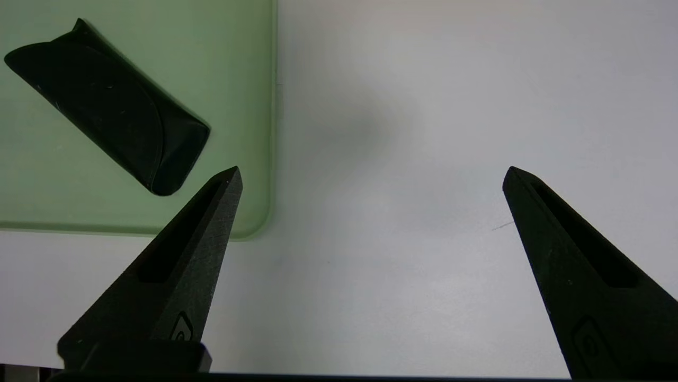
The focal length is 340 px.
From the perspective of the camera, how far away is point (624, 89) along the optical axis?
275mm

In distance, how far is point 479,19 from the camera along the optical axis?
285 mm

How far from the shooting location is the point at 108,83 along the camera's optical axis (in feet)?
0.942

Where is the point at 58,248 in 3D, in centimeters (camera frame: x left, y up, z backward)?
(28.1, -5.4, -33.8)

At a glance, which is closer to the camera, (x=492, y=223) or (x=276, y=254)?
(x=492, y=223)

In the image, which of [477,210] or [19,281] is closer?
[477,210]

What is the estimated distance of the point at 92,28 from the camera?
0.322 meters

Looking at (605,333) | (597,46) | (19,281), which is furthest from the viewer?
(19,281)

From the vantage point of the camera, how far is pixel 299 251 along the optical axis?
0.310 meters

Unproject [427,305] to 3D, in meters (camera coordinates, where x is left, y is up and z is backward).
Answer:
(-0.074, -0.098, -0.299)

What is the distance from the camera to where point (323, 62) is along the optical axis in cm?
30.0

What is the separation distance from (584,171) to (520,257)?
8.7cm

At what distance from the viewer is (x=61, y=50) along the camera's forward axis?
291 millimetres

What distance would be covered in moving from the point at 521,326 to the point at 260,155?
27.0 cm

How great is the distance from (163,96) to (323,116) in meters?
0.141

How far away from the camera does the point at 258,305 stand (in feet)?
1.040

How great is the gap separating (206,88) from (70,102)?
0.110 meters

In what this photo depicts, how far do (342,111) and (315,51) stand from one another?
58 millimetres

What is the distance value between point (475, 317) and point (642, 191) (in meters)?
0.169

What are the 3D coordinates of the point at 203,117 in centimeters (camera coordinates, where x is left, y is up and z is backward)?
(12.7, 6.9, -31.4)

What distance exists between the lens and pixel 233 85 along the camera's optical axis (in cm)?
30.9

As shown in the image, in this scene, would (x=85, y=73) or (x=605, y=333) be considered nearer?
(x=605, y=333)

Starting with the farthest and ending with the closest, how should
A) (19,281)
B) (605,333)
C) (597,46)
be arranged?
(19,281), (597,46), (605,333)
